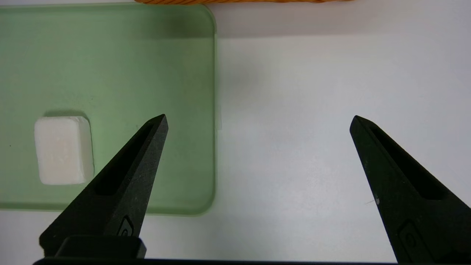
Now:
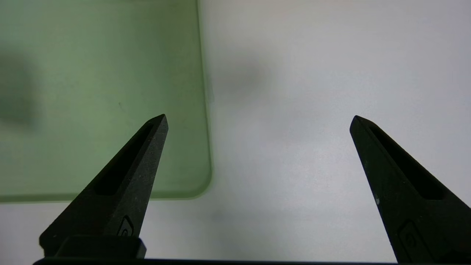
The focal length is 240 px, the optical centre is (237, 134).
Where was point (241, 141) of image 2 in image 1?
[244, 164]
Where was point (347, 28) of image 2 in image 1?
[341, 71]
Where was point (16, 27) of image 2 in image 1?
[49, 54]
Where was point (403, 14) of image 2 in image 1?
[388, 62]
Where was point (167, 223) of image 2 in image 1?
[172, 238]
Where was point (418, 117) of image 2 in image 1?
hidden
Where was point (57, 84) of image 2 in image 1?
[80, 105]
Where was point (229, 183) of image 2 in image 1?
[231, 202]
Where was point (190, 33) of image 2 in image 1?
[204, 67]
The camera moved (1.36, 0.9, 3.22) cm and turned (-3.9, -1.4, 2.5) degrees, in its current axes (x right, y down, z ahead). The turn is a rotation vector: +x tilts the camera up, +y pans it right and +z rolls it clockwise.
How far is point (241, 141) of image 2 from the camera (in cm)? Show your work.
Match in image 1: (244, 164)
Lens distortion: small
Corrected for the turn = (244, 164) rotated by (3.9, 1.4, -2.5) degrees = (251, 147)
Parallax in x = 251 − 241 = 10 px
Pixels from centre = 251 − 237 = 14 px
Depth = (focal length × move right − pixels from centre × move ahead) / parallax = (240 × 1.36 − 14 × 3.22) / 10 = (326.4 − 45.08) / 10 = 281.32 / 10 = 28.1 cm
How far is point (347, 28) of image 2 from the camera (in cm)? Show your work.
Match in image 1: (341, 71)
Lens distortion: small
Corrected for the turn = (341, 71) rotated by (3.9, 1.4, -2.5) degrees = (347, 48)
Parallax in y = 48 − 28 = 20 px
Pixels from centre = 48 − 134 = -86 px
Depth = (focal length × move down − pixels from centre × move ahead) / parallax = (240 × 0.9 − (-86) × 3.22) / 20 = (216 − (-276.92)) / 20 = 492.92 / 20 = 24.6 cm
